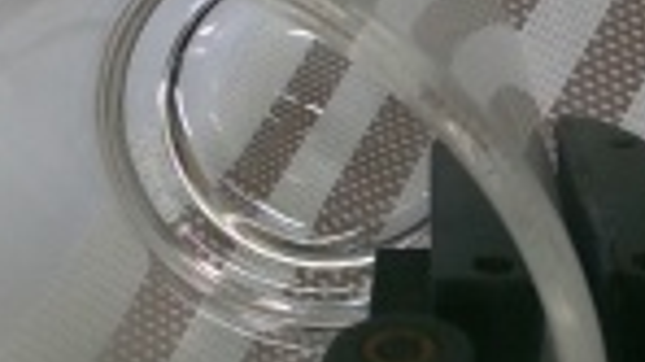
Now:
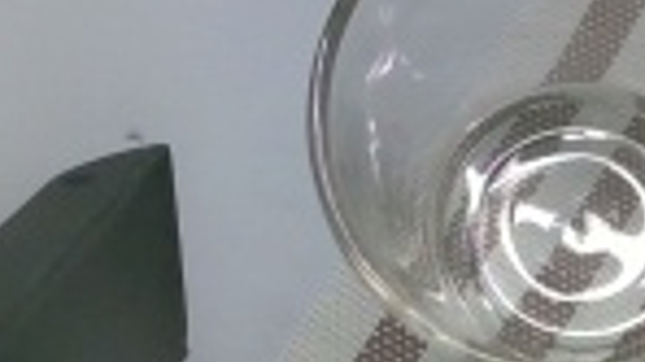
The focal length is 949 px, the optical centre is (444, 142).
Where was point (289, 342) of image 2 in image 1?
[65, 256]
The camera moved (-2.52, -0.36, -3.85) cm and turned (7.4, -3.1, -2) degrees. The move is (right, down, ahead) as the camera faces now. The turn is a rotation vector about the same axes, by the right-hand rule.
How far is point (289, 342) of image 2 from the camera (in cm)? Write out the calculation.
In image 1: (65, 256)
Lens distortion: small
Without the rotation = (65, 256) rotated by (-7.4, 3.1, 2) degrees = (110, 367)
Parallax in x = 110 - 289 = -179 px
Pixels from centre = 110 - 444 = -334 px
Depth = (focal length * move right - pixels from centre * move ahead) / parallax = (949 * (-2.52) - (-334) * (-3.85)) / (-179) = (-2391.48 - 1285.9) / (-179) = -3677.38 / (-179) = 20.5 cm
